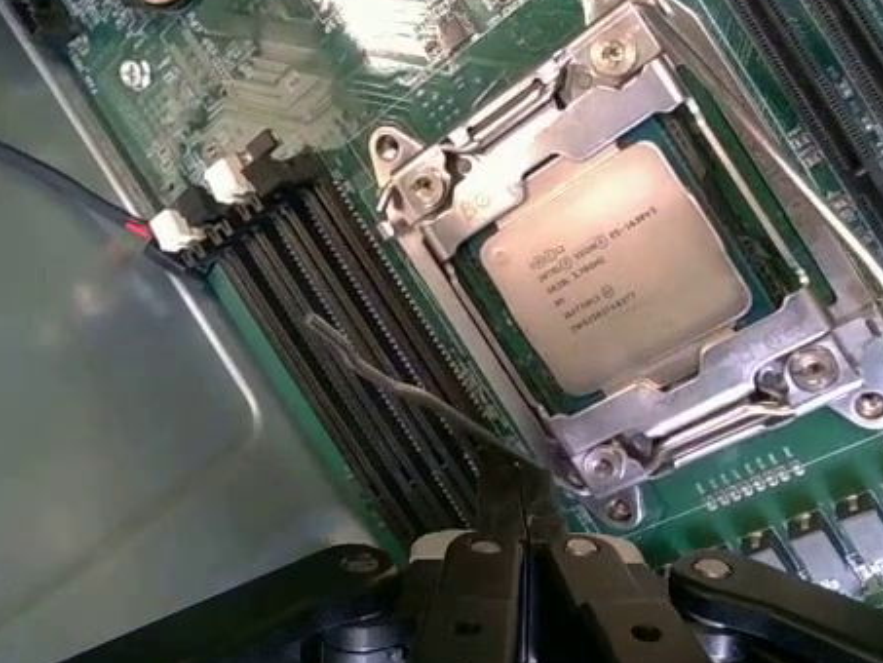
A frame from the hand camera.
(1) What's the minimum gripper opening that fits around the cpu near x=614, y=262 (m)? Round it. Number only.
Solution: 0.04
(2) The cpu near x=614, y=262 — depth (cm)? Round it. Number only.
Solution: 15
